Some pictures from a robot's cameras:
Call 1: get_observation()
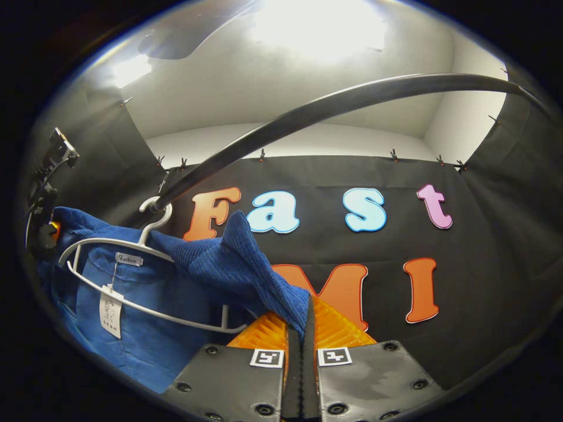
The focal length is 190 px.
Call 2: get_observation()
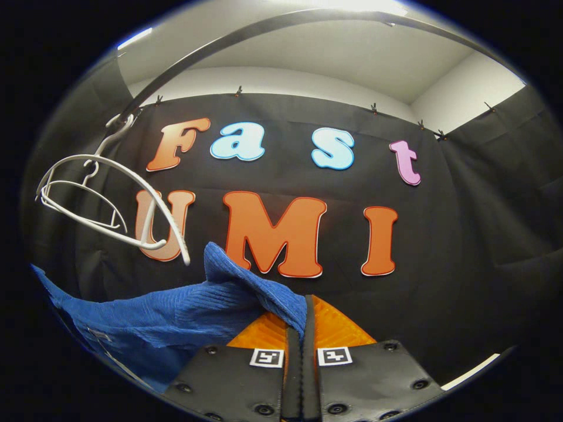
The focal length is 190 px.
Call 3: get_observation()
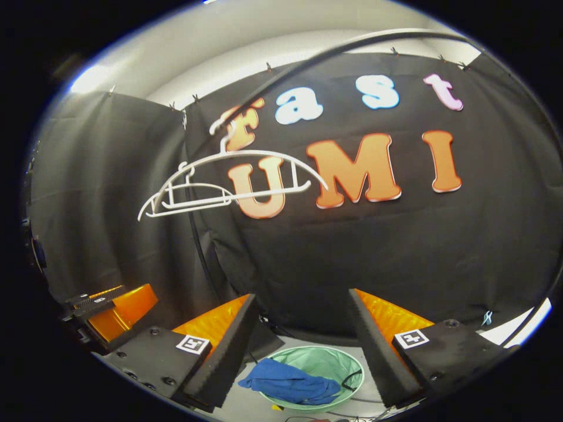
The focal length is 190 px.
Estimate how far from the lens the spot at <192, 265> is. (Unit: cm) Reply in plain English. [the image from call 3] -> The depth of the spot at <192, 265> is 97.4 centimeters.
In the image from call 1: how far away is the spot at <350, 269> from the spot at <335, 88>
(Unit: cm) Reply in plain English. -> Measured point to point, the spot at <335, 88> and the spot at <350, 269> are 166.5 centimeters apart.
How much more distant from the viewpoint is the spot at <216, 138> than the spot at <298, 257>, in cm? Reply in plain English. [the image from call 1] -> The offset in depth of the spot at <216, 138> relative to the spot at <298, 257> is 103.4 centimeters.
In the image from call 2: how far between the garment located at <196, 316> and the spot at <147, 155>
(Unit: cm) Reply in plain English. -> The Euclidean distance from the garment located at <196, 316> to the spot at <147, 155> measures 93.3 centimeters.
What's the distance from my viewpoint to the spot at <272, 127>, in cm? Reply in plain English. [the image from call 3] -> The distance between the lens and the spot at <272, 127> is 84.3 centimeters.
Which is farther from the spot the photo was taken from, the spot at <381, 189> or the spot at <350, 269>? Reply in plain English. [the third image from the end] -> Comparing the spot at <381, 189> with the spot at <350, 269>, the object at greater depth is the spot at <381, 189>.
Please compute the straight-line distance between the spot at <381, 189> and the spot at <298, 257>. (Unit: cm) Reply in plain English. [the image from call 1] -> distance from the spot at <381, 189> to the spot at <298, 257> is roughly 52.5 centimeters
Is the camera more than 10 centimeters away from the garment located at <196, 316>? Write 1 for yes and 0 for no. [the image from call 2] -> 1
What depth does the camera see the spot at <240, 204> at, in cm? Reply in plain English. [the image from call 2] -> The spot at <240, 204> appears at a camera distance of 66.7 centimeters.
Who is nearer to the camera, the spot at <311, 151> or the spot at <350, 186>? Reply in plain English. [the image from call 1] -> Depth-wise, of the spot at <311, 151> and the spot at <350, 186>, the nearer is the spot at <350, 186>.
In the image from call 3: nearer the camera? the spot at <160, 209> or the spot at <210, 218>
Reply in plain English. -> The spot at <160, 209> and the spot at <210, 218> differ in depth, and the closer of them is the spot at <160, 209>.
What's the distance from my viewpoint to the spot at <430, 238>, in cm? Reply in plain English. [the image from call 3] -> The estimated depth of the spot at <430, 238> from the camera is 63.1 centimeters.
